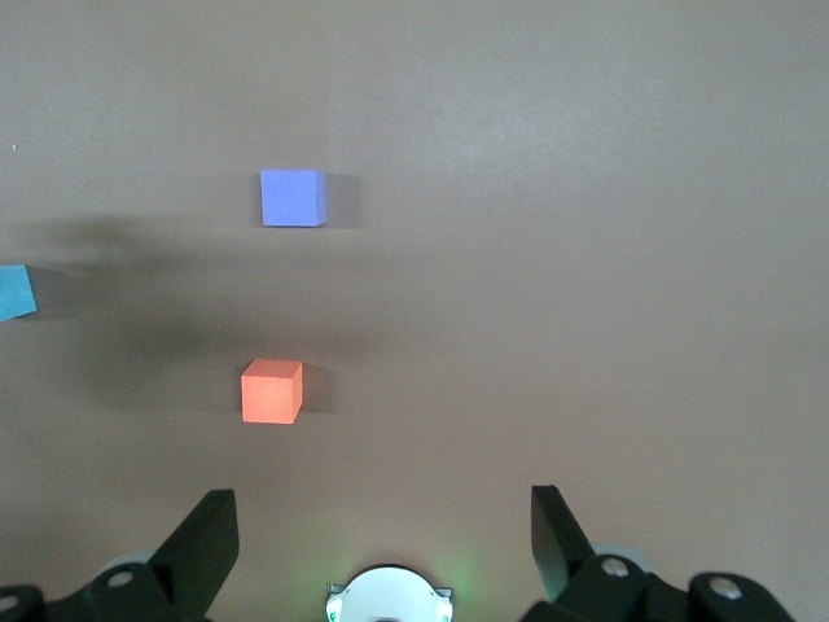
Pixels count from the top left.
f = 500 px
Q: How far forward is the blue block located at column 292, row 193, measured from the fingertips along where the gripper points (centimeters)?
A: 39.3
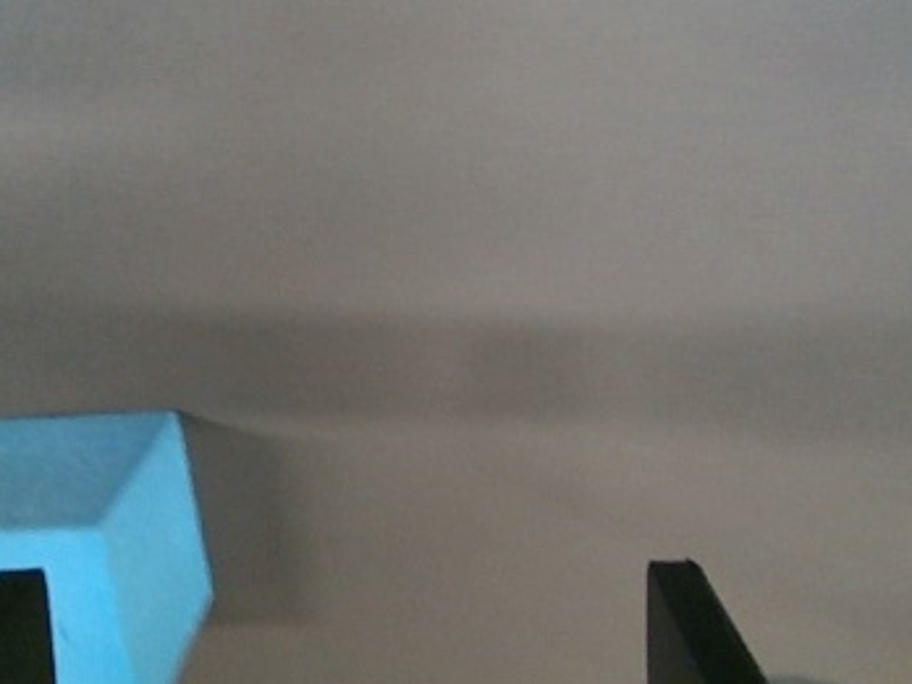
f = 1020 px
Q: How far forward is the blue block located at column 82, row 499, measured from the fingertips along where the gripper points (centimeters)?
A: 7.0
